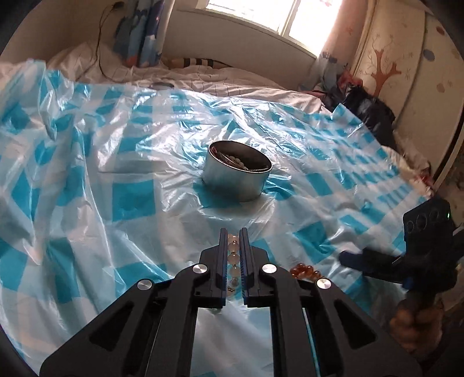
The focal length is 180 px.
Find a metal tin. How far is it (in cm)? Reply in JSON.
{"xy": [236, 178], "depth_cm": 22.9}
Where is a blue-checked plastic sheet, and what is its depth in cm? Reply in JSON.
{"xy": [139, 200], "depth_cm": 18.9}
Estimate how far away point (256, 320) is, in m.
0.122
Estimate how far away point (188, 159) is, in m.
0.281
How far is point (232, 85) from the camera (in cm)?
74.5
